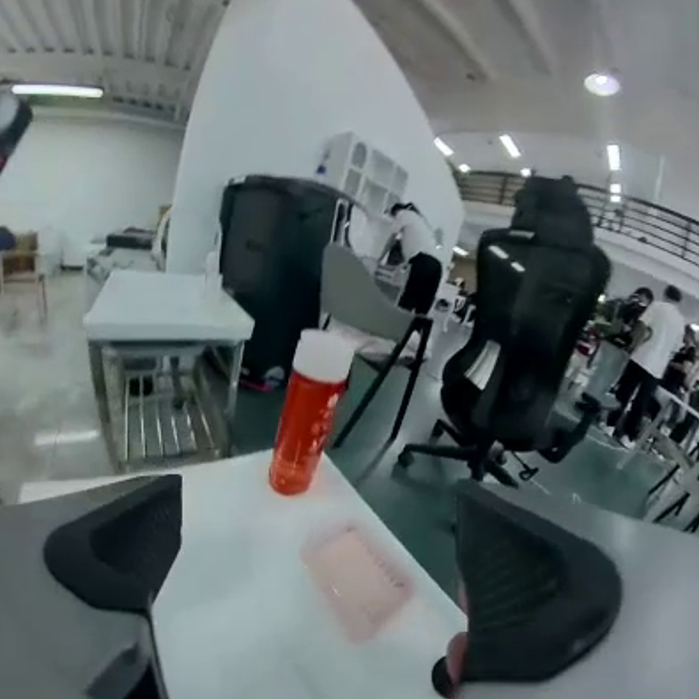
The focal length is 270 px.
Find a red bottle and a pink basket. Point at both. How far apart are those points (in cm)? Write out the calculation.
Red bottle: at (322, 360), depth ≈ 24.5 cm
Pink basket: at (361, 586), depth ≈ 23.0 cm
Offset across the image ≈ 25.0 cm
Depth offset = 24.5 - 23.0 = 1.5 cm
Total distance = √(offset across the image² + depth offset²) = √(25.0² + 1.5²) = 25.0 cm
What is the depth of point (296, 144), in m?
1.939
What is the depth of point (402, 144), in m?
2.533
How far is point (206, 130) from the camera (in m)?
1.082
